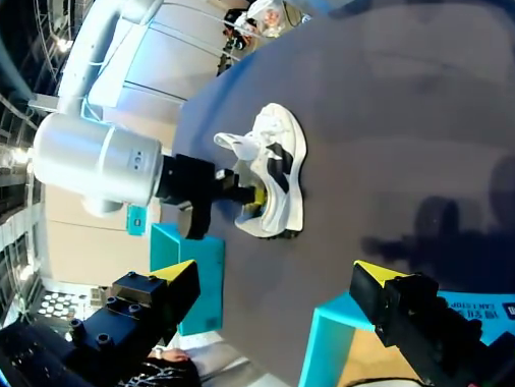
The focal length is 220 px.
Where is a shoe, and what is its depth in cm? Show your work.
Pixel: (272, 153)
Edges: (254, 120), (283, 233)
Span in pixels = √((283 − 254)² + (233 − 120)²) = 117 px
True span ≈ 22.6 cm
Distance = focal length × true span ÷ span in pixels = 220 × 22.6 ÷ 117 = 42.5 cm
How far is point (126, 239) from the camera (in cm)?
201.1
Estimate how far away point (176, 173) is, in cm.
26.6
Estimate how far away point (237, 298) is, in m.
0.52
